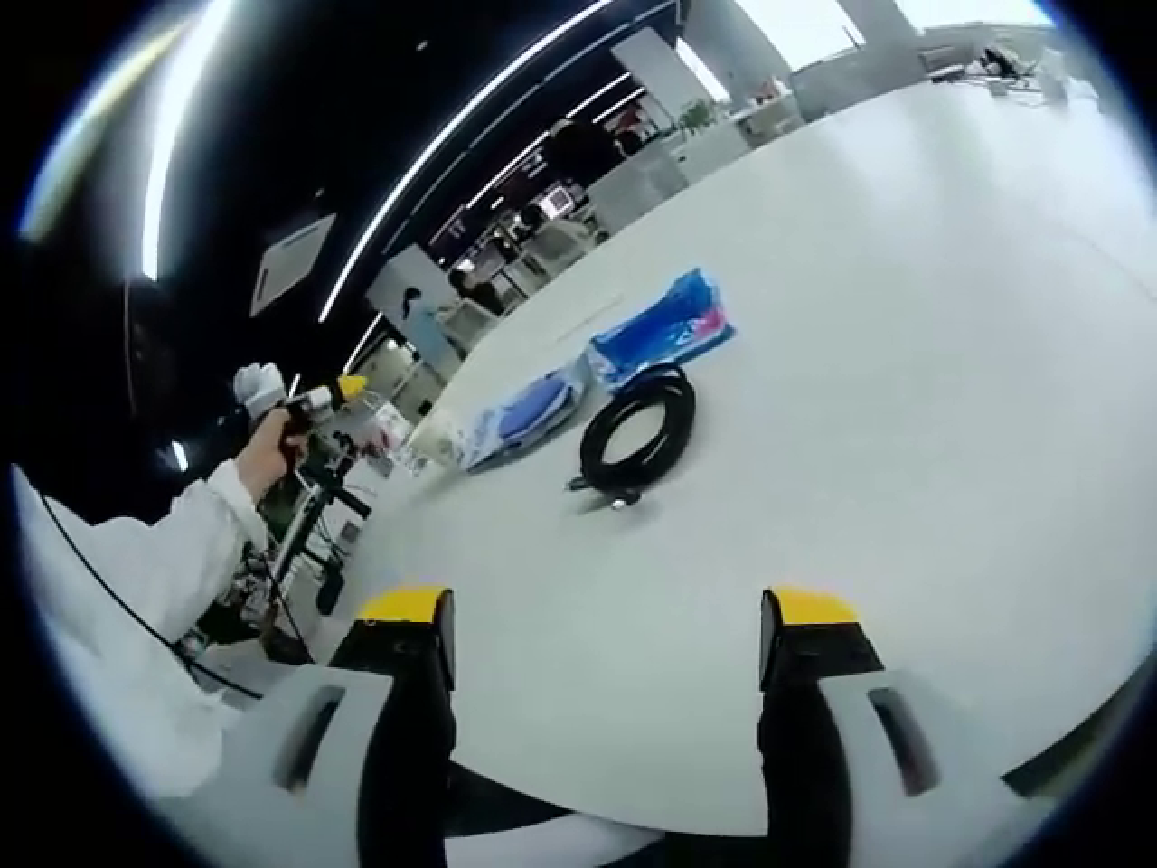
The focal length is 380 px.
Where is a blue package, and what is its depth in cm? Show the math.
Pixel: (684, 324)
Edge pixels: (594, 369), (719, 299)
Apparent size = √((719 - 594)² + (369 - 299)²) = 143 px
Actual size ≈ 13.4 cm
Depth = focal length · actual size / apparent size = 380 · 13.4 / 143 = 35.6 cm
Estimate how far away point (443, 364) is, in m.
3.858
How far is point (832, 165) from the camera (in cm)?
39.6
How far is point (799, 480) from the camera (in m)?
0.166
